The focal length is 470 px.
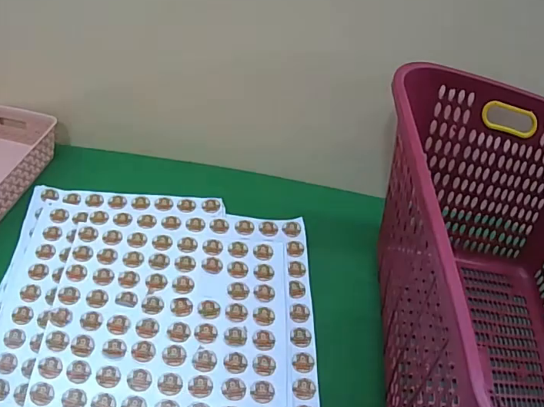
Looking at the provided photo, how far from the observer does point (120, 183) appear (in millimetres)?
790

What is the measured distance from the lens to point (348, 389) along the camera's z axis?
573 millimetres

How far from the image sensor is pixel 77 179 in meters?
0.78

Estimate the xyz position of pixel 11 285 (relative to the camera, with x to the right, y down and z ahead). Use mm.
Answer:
(-366, 111, 589)

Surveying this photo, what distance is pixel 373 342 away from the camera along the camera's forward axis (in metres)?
0.63

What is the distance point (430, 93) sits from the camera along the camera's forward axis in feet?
2.12

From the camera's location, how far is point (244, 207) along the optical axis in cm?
79.0

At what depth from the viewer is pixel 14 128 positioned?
0.82 metres

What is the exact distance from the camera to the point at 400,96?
0.56m

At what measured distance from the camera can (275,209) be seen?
2.606 feet
